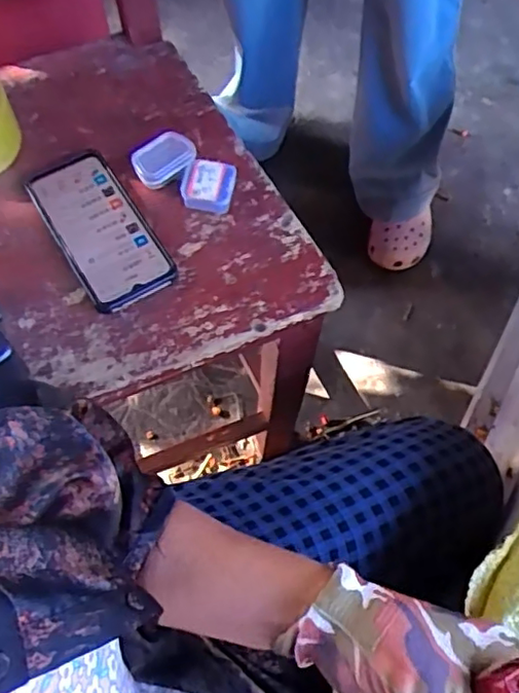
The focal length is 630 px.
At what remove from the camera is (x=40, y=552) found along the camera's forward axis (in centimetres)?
27.9

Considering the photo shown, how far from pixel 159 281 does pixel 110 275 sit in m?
0.043

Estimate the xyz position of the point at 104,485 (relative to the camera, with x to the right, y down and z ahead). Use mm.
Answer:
(-82, 73, 326)

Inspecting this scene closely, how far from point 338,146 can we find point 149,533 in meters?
1.125

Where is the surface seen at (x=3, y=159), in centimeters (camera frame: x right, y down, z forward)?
(-23.9, -17.4, 58.3)

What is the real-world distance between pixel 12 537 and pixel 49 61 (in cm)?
59.1

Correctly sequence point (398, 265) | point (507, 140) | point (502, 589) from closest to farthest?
point (502, 589) < point (398, 265) < point (507, 140)

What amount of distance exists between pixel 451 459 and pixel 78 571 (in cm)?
29.6

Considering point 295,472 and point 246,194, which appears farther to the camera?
point 246,194

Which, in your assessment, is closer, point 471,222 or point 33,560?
point 33,560

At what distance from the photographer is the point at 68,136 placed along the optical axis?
0.607m

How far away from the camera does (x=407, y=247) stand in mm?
1132

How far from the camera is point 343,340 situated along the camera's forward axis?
1.057 m

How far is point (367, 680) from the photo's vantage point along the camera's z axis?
0.277 m

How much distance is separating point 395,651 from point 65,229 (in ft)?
1.417

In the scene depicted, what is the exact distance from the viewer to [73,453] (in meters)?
0.343

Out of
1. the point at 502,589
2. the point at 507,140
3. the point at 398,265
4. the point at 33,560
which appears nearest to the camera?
the point at 33,560

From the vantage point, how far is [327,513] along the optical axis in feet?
1.496

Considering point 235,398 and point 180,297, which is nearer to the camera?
point 180,297

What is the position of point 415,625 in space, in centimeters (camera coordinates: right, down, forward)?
(7.1, 12.6, 28.2)

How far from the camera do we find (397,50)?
0.977 m

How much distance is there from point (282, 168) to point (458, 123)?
1.363 feet

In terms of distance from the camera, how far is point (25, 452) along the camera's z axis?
331 mm
